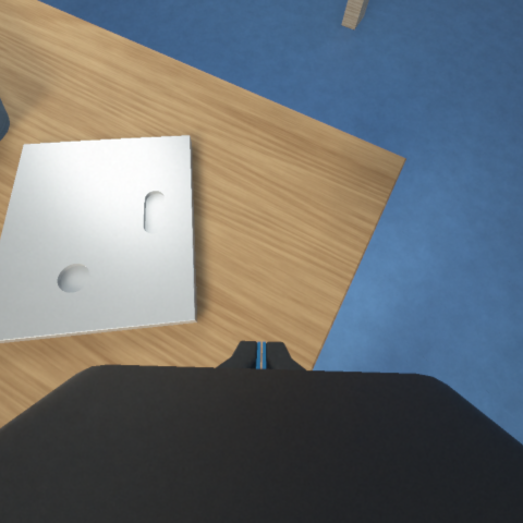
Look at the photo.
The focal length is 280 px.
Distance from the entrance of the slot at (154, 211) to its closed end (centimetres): 0.5
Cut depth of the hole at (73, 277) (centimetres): 0.5
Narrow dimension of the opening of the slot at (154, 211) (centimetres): 2.0
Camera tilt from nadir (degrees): 22
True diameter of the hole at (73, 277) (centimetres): 2.7
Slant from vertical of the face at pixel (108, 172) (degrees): 90
